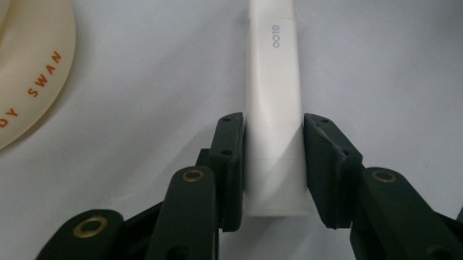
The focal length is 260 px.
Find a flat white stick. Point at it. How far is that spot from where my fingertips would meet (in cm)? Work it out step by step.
Where the fingertips would meet: at (279, 149), depth ≈ 11.2 cm
Flat white stick: at (274, 103), depth ≈ 9.2 cm
Forward = object depth − fingertip depth = 9.2 − 11.2 = -2.0 cm
Right of the fingertips ≈ -0.4 cm
Down from the fingertips ≈ -1.7 cm
Distance = √(forward² + right² + down²) = √((-2.0)² + (-0.4)² + (-1.7)²) = 2.7 cm
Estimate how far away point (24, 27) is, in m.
0.078
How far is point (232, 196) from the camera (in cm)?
7.4
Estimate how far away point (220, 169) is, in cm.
7.3
